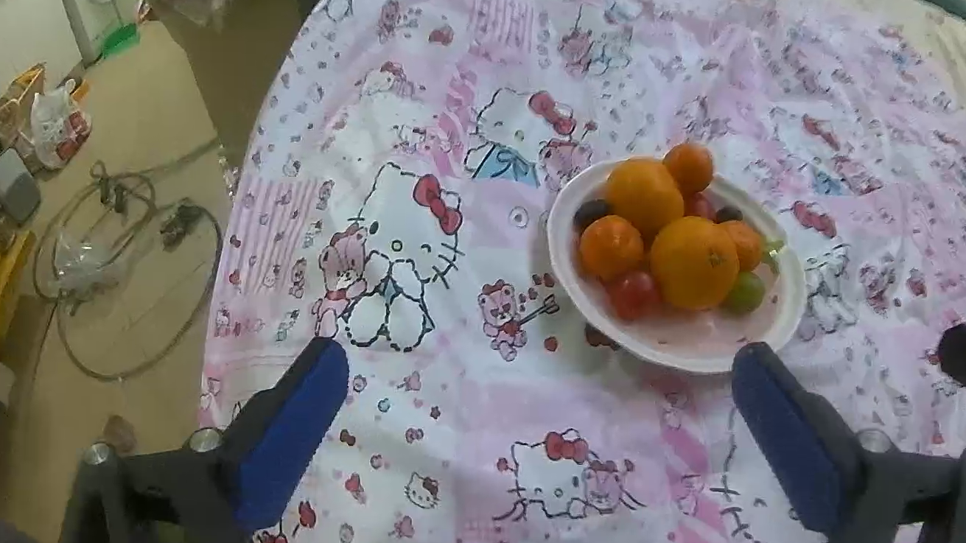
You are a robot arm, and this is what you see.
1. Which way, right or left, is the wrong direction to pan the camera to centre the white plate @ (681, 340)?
Left.
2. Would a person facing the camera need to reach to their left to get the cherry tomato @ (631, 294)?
Yes.
